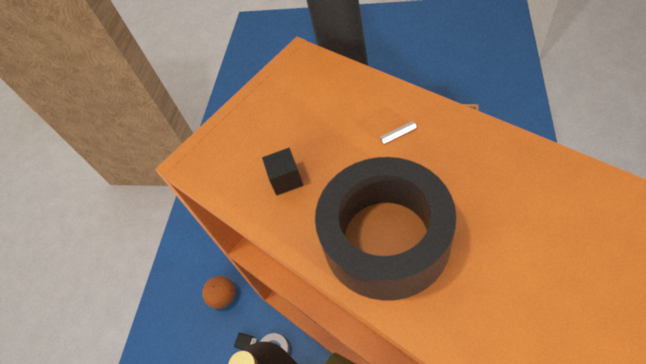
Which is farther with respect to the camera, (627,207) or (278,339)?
(278,339)

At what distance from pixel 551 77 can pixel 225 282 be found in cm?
201.8

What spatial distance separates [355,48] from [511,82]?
1.925ft

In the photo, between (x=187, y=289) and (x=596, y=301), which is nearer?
(x=596, y=301)

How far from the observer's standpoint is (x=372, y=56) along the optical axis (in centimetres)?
118.5

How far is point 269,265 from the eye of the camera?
0.642m

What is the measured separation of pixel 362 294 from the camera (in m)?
0.375

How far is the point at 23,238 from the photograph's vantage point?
84.35 inches

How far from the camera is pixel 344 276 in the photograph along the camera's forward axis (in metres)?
0.358

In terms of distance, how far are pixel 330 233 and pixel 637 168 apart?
1985mm

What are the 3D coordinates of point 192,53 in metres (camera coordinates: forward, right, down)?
(2.728, -0.812, -0.794)

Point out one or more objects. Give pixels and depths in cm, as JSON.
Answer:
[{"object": "block", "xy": [282, 171], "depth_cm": 42.6}, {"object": "plug", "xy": [244, 341], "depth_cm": 80.4}]

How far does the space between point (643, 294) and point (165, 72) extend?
2724 mm

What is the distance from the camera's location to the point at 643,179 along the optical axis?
1.301ft

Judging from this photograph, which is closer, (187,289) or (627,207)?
(627,207)

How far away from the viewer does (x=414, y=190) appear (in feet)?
1.257

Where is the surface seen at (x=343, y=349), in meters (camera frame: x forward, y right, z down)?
(0.766, 0.037, 0.293)

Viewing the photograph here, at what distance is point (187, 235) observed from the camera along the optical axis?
0.963 m
